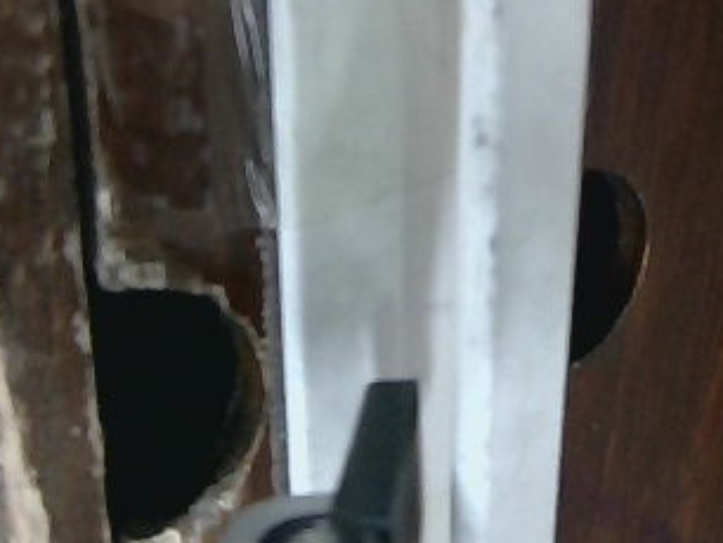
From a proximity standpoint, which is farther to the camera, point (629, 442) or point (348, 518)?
point (629, 442)

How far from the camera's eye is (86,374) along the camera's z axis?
140 millimetres

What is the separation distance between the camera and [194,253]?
0.141 meters

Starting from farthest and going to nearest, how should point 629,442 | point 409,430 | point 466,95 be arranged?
point 629,442
point 409,430
point 466,95

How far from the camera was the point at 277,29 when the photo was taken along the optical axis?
0.131m

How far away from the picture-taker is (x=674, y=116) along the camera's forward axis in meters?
0.185

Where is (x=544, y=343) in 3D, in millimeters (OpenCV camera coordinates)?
(21, 9, 129)

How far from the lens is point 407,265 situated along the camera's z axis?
151 millimetres

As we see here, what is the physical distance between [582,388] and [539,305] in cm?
8.0

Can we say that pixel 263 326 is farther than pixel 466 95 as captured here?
Yes

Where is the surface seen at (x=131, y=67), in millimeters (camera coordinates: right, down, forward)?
(-26, -23, 127)

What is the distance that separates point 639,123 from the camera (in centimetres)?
18.0

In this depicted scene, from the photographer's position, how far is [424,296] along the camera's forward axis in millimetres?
153

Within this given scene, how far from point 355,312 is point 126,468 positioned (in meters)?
0.036

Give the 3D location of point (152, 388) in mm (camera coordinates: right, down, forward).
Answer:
(-27, 15, 153)

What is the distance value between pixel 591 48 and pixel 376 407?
0.216ft

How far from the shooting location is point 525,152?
0.116m

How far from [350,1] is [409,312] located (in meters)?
0.045

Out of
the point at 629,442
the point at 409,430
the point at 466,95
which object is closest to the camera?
the point at 466,95

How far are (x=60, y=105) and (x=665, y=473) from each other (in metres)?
0.153

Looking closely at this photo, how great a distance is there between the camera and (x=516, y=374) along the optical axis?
129 millimetres

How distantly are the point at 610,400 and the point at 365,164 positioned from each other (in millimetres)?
89

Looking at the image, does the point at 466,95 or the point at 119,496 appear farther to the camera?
the point at 119,496
